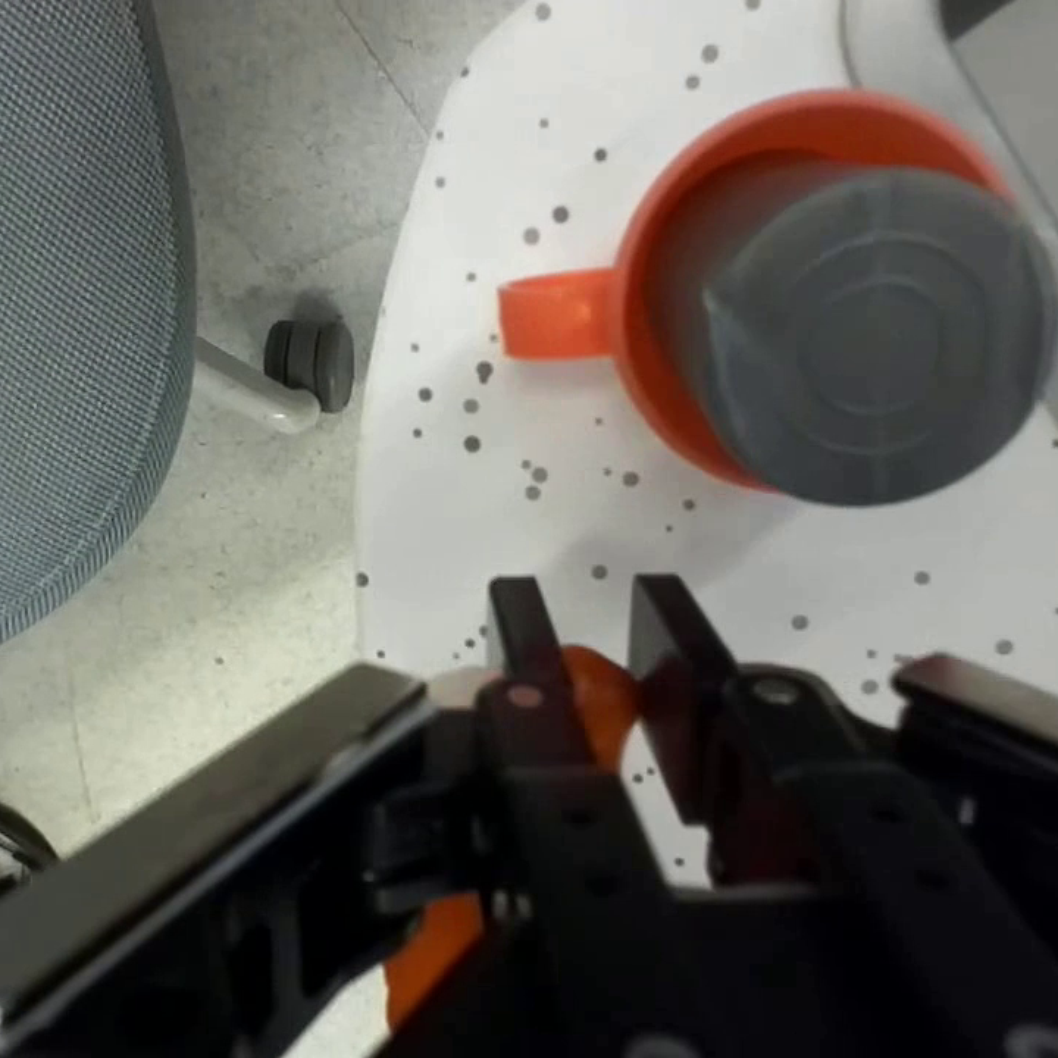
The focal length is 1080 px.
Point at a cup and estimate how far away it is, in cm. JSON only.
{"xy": [814, 313], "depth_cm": 12.9}
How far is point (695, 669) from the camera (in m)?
0.138
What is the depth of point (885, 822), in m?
0.095
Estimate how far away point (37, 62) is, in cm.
30.7
